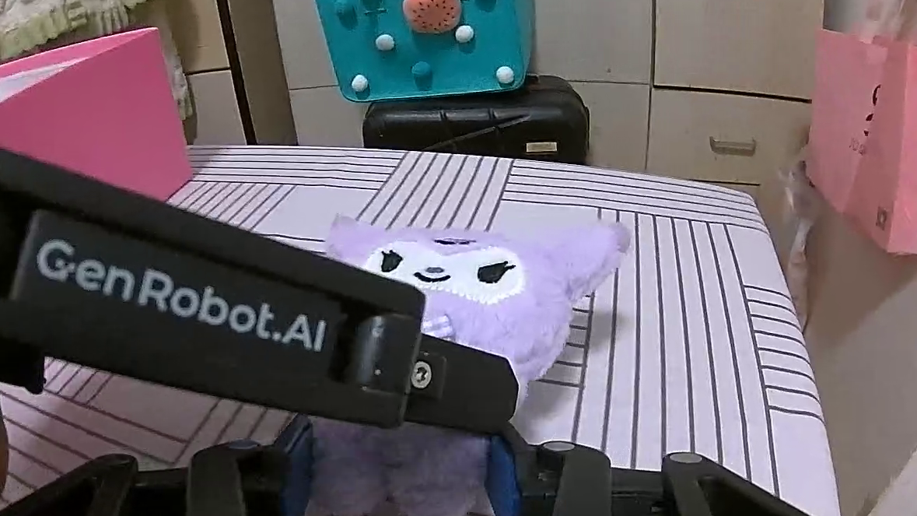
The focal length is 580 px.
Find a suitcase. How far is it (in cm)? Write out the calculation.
Pixel: (475, 127)
Endpoints: (368, 105), (589, 121)
Span in the image = √((589 - 368)² + (121 - 105)²) = 222 px
Actual span ≈ 33.4 cm
Depth = focal length · actual span / span in the image = 580 · 33.4 / 222 = 87.3 cm
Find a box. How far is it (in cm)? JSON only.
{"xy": [92, 119], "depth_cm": 27.2}
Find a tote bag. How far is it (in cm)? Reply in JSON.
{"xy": [428, 26], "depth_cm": 74.5}
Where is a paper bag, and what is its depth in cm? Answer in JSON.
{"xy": [880, 141], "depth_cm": 51.3}
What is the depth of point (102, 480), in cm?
8.5
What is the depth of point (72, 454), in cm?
18.2
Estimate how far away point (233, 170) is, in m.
0.376
